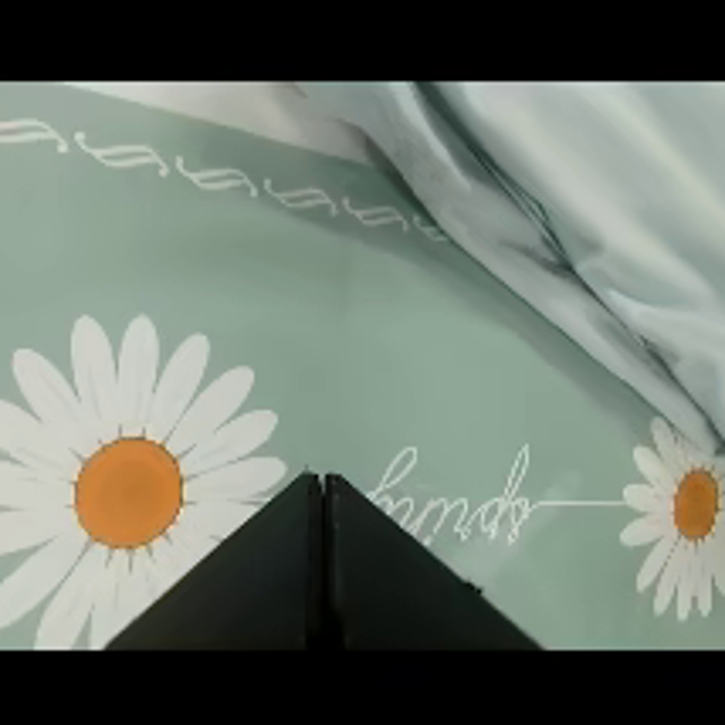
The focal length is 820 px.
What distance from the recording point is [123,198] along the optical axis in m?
0.275

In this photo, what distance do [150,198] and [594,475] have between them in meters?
0.252

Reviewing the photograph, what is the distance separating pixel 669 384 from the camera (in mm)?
435

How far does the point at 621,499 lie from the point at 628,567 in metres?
0.036

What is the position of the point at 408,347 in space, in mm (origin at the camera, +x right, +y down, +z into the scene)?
(19, -6, 341)

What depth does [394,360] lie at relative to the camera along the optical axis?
33.7cm

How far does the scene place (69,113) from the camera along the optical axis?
0.265 m

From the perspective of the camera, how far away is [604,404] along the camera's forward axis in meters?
0.408

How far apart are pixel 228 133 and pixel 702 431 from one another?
306 mm

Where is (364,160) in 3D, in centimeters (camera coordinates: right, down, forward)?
(0.1, -8.1, 32.9)

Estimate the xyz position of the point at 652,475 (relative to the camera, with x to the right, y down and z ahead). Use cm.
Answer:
(15.1, 5.9, 42.9)

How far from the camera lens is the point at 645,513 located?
426 mm

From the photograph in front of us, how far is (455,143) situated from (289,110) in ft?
0.251

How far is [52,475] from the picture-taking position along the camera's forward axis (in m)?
0.261

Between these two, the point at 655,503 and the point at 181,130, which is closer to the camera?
the point at 181,130

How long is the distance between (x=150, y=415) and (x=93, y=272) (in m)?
0.052

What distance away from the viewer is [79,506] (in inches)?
10.48

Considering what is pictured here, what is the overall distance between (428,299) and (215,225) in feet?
0.327

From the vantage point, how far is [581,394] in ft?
1.307

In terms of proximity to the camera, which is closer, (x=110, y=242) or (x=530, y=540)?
(x=110, y=242)
